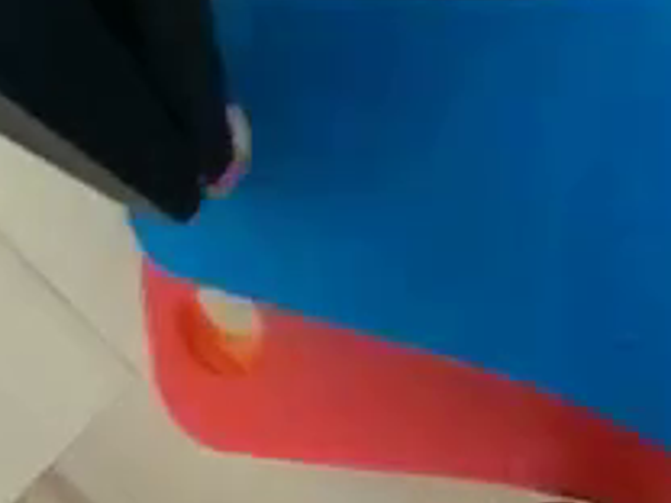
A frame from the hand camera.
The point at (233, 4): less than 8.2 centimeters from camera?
Nope

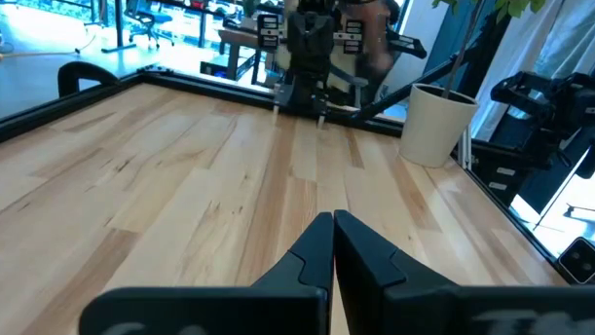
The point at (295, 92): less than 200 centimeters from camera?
Yep

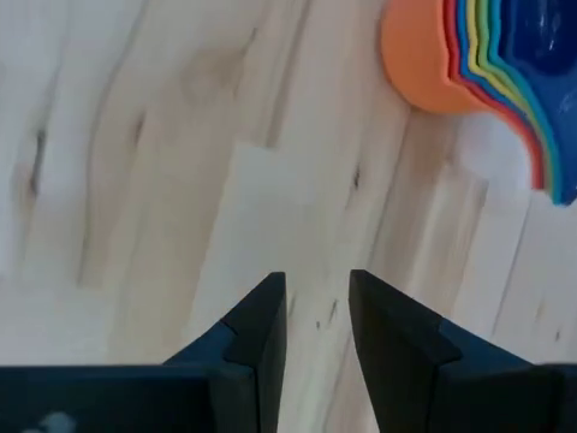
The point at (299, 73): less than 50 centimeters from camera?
Yep

